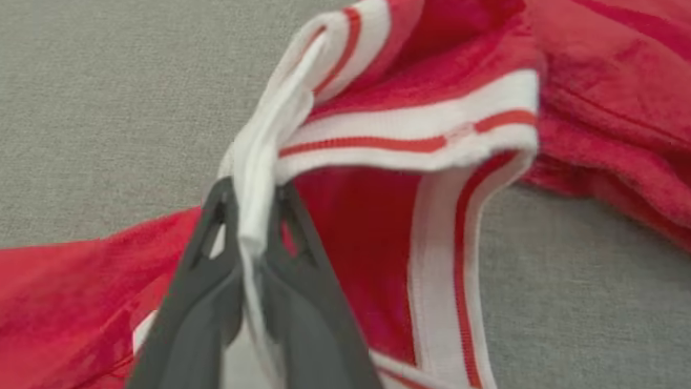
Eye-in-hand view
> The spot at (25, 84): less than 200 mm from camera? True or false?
false
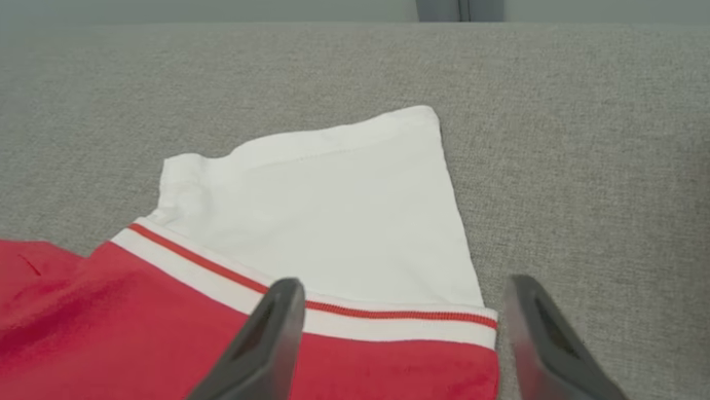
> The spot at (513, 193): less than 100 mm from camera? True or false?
false
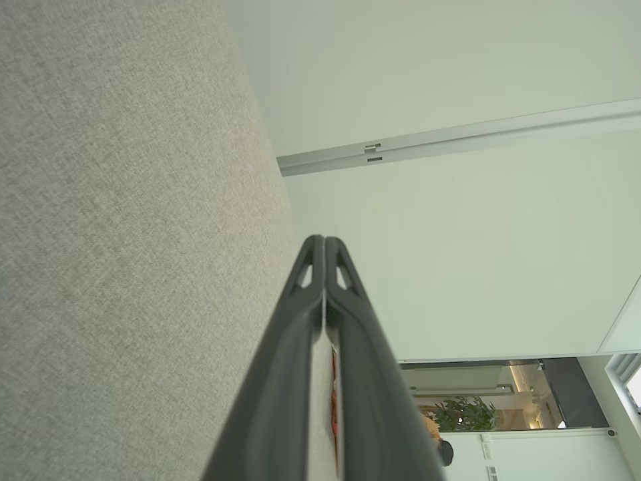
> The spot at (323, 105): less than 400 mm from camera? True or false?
false
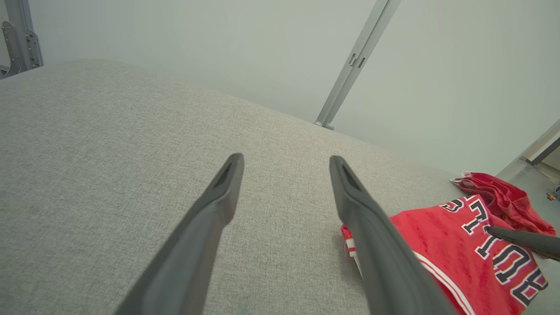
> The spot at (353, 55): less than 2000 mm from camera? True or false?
true
